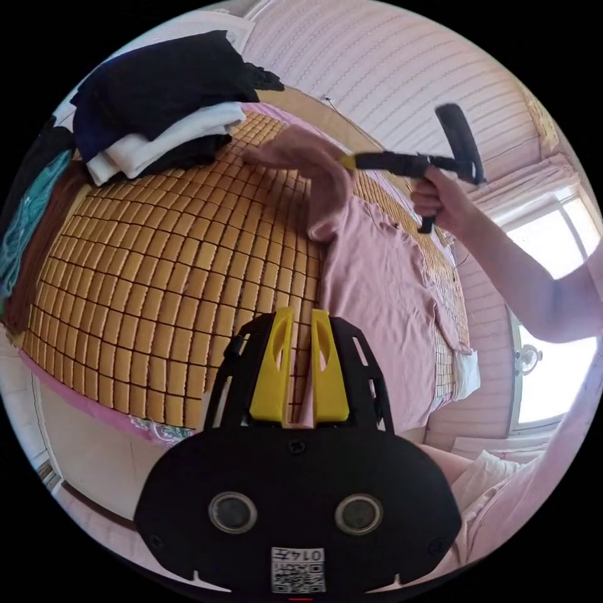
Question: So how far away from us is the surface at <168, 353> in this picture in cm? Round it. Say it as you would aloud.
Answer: twenty-one centimetres

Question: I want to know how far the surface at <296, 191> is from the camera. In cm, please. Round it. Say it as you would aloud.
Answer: forty-three centimetres

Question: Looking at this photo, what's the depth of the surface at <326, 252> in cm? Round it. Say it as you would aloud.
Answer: forty-two centimetres

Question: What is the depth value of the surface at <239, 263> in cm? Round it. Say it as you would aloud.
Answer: thirty centimetres

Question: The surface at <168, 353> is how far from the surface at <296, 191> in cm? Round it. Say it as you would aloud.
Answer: forty-eight centimetres

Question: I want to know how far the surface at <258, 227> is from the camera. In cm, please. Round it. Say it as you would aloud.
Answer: thirty-four centimetres

